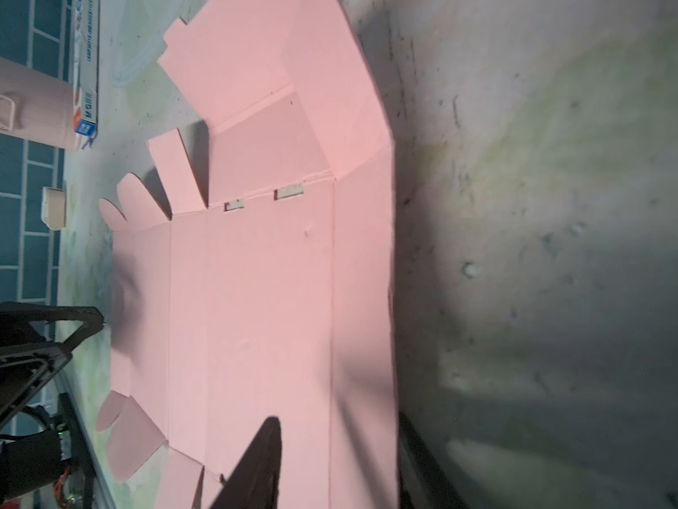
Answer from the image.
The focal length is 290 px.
Operator: Which sits in front relative to the camera, pixel column 179, row 342 or pixel column 85, row 308?
Robot: Measured from the camera, the closer of pixel column 179, row 342 and pixel column 85, row 308 is pixel column 179, row 342.
Operator: Pixel column 641, row 176 closer than pixel column 335, row 77?
Robot: yes
Operator: Guess how far pixel column 499, row 376 is from the lens. [millimeters]
Robot: In this image, the depth of pixel column 499, row 376 is roughly 79 mm.
